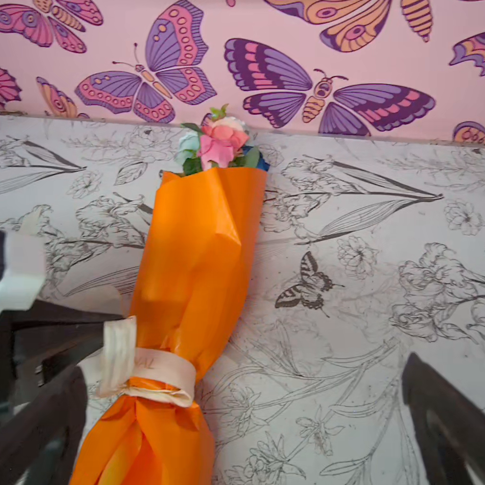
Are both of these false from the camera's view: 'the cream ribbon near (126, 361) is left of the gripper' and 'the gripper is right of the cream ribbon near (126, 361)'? no
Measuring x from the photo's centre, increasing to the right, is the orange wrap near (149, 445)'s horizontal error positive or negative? negative
